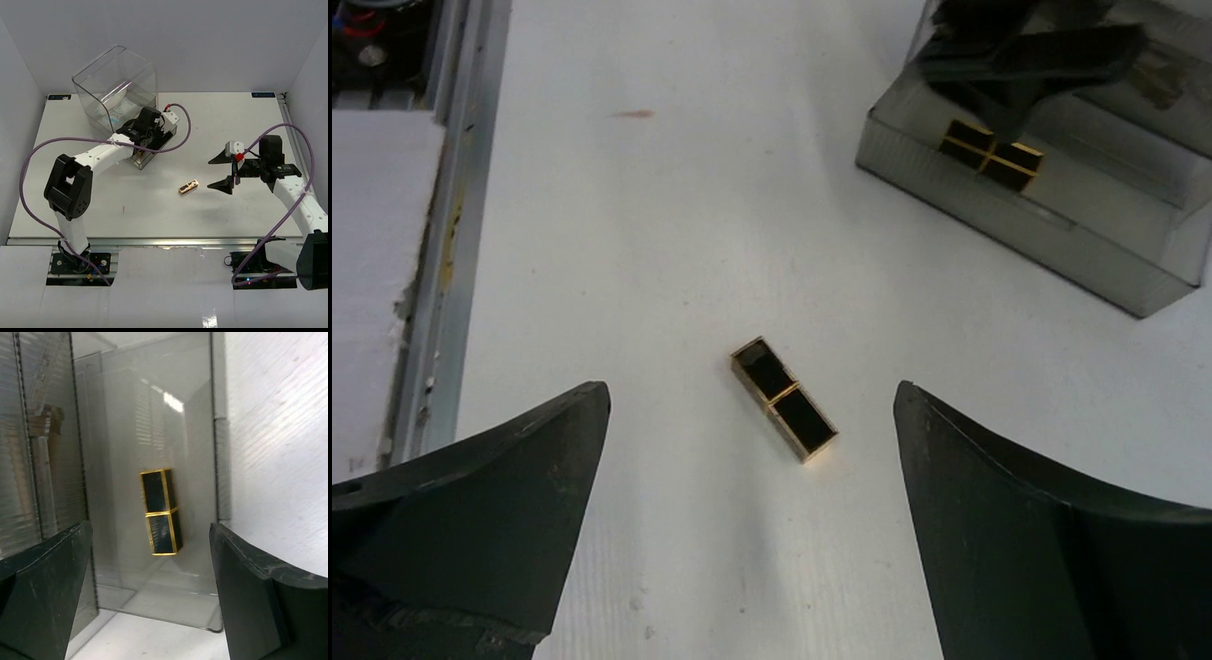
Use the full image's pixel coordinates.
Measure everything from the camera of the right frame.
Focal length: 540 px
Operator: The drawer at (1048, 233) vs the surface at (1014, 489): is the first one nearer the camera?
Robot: no
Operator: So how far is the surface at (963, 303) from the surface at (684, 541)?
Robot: approximately 239 mm
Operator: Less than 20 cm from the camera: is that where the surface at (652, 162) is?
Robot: no
